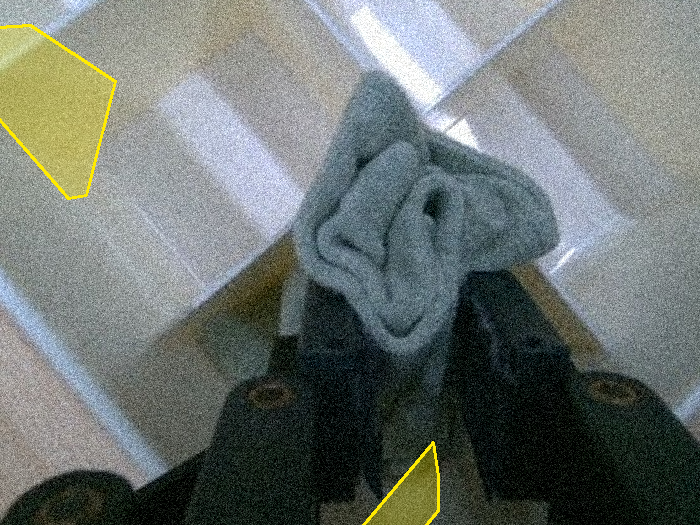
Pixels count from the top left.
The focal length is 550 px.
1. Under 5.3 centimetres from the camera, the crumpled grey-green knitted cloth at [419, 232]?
No
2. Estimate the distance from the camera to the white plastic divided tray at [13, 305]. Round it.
~7 centimetres
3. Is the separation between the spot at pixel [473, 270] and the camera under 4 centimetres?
No
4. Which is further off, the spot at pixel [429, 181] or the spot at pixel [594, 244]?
The spot at pixel [594, 244]
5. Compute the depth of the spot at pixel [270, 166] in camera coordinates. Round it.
~15 centimetres
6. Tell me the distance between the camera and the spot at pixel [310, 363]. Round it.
~7 centimetres
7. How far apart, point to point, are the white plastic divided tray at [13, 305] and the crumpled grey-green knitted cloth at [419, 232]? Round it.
~6 centimetres
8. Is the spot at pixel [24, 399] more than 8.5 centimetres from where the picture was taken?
Yes
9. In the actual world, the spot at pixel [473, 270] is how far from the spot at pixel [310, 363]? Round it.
~3 centimetres
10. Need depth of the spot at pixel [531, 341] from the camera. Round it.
~7 centimetres
